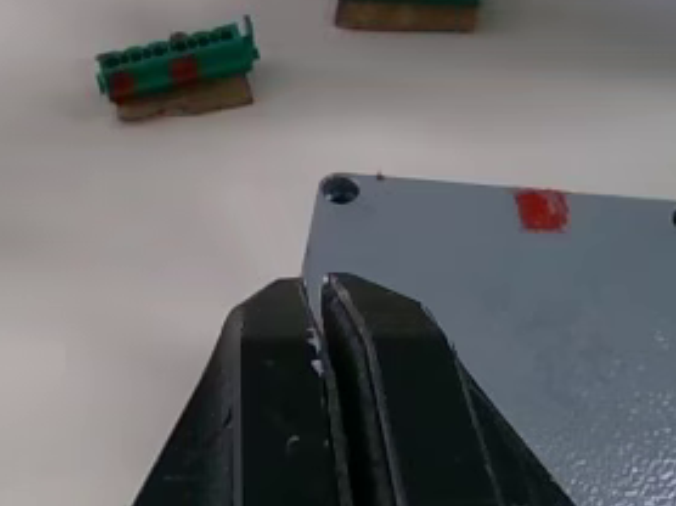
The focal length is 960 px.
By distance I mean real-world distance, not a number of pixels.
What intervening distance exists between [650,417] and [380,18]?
0.605 feet

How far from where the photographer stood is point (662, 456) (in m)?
0.158

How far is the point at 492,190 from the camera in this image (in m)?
0.189

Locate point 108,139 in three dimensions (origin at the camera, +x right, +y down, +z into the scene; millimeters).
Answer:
(-70, -35, 286)

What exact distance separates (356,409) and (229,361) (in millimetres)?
11

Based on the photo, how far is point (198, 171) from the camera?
0.277 meters

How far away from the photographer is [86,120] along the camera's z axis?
29.0cm

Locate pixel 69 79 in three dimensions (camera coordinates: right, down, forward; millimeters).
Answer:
(-87, -56, 302)

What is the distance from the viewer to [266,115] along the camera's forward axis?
11.42 inches

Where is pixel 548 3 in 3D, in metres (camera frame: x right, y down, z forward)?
(0.067, -0.081, 0.318)

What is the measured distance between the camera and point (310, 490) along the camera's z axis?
0.064 meters

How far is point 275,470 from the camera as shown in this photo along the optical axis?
2.55 inches

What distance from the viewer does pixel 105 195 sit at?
0.895 feet

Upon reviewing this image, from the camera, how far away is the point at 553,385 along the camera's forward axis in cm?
16.5

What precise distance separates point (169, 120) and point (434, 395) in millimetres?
231
